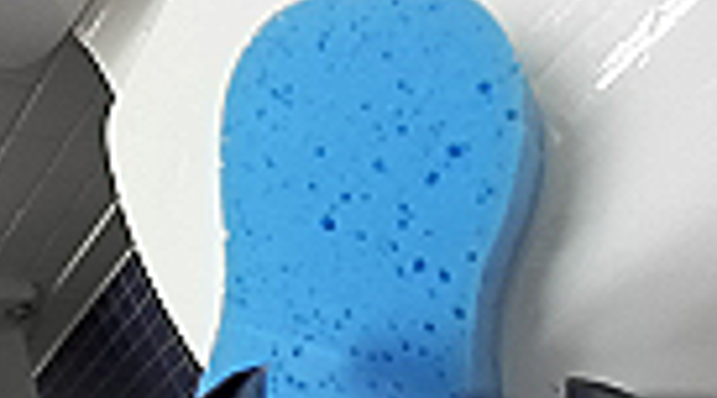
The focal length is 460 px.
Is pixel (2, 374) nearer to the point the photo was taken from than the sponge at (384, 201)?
no

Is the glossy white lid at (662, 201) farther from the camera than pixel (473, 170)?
yes

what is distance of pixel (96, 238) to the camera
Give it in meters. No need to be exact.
0.89 m

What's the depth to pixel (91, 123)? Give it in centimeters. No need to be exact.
70 cm

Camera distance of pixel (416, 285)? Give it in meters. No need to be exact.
0.14 m

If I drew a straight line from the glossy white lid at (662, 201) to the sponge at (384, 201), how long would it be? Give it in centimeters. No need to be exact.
10 cm

